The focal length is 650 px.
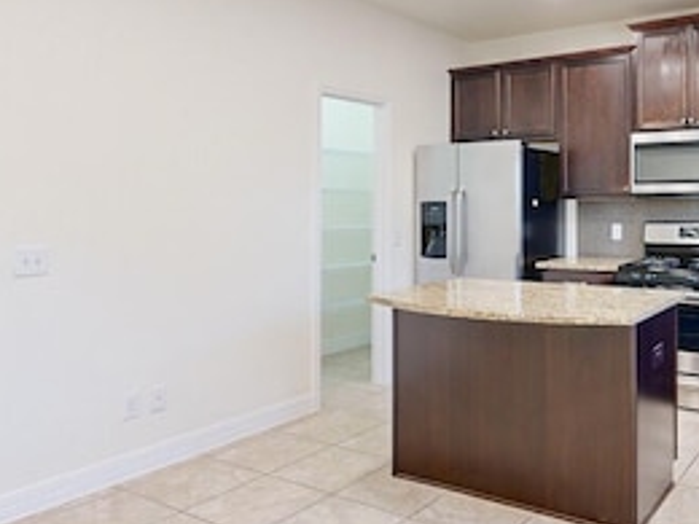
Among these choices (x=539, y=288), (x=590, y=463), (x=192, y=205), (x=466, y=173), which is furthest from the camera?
(x=466, y=173)

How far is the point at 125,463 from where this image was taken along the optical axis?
142 inches

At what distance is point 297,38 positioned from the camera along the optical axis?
13.8 feet

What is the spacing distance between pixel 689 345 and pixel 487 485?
5.75ft

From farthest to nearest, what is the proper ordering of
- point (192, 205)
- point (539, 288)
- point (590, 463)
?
point (192, 205) > point (539, 288) > point (590, 463)

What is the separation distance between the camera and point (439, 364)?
3.01 m

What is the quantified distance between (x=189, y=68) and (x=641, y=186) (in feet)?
9.66

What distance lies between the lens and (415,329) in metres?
3.09

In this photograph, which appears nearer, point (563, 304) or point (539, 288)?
point (563, 304)

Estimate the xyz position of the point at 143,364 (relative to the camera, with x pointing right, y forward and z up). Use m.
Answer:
(-0.94, 3.66, -0.48)

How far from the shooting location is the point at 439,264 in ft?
16.3

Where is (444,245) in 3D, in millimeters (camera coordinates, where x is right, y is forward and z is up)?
(774, 4895, 138)

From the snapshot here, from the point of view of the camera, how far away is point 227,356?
13.1ft

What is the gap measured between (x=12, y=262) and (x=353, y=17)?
101 inches

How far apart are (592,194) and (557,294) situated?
6.66 ft

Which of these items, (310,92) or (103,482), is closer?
(103,482)

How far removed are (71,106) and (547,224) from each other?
3149 millimetres

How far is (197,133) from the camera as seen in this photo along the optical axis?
3.77 meters

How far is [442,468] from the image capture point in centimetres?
308

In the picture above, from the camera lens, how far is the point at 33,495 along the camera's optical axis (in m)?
3.35

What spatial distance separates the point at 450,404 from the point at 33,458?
1821mm

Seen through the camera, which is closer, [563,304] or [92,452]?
[563,304]

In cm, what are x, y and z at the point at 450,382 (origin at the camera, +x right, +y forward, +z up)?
(49, 298, -54)
